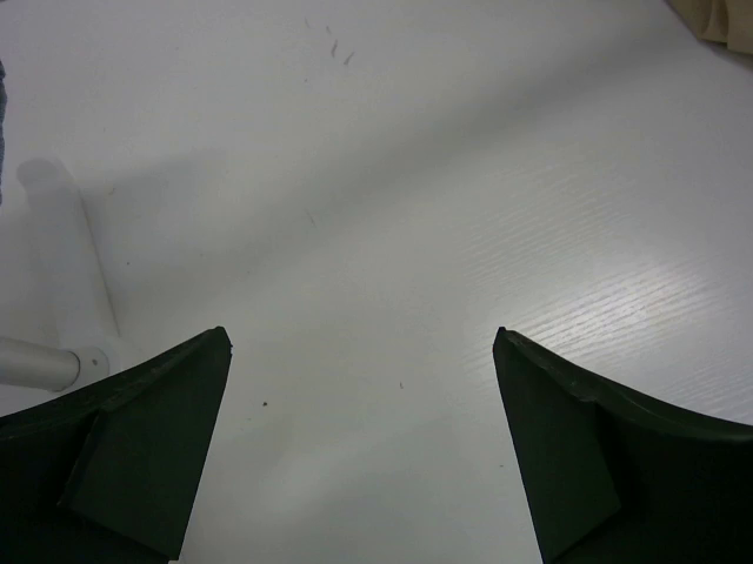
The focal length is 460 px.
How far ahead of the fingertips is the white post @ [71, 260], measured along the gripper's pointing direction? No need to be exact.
0.14m
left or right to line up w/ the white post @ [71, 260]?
left
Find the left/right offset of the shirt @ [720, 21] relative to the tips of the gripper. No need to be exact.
right 0.25m
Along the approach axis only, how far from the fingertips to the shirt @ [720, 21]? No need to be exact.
0.26m
